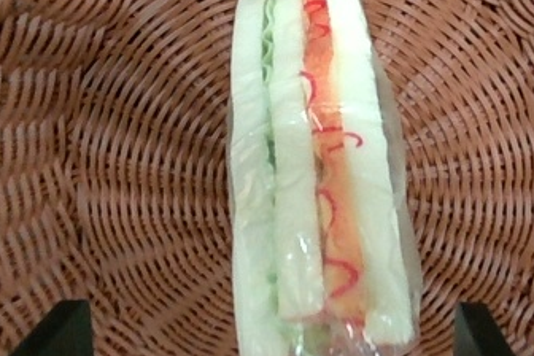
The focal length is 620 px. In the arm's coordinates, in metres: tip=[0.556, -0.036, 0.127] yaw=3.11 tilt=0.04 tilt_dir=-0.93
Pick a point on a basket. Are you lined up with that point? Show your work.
Basket: at (77, 181)
Spot straight below the gripper: (278, 312)
Error right in the image ≈ -0.101 m
Error up in the image ≈ 0.007 m
Image right, in the arm's axes = (cos(yaw), sin(yaw)) = (cos(3.11), sin(3.11)) = (-1.000, 0.032)
Image up, in the arm's axes = (-sin(yaw), cos(yaw)) = (-0.032, -1.000)
Move = error right × image right + error up × image up = -0.101 × (-1.000, 0.032) + 0.007 × (-0.032, -1.000) = (0.101, -0.010) m
Goal = tip + move = (0.556, -0.036) + (0.101, -0.010) = (0.657, -0.046) m
Distance to move = √(0.101² + (-0.010)²) = 0.101 m
Lined up (within 0.02 m)? 0.101 ≥ 0.02, so no
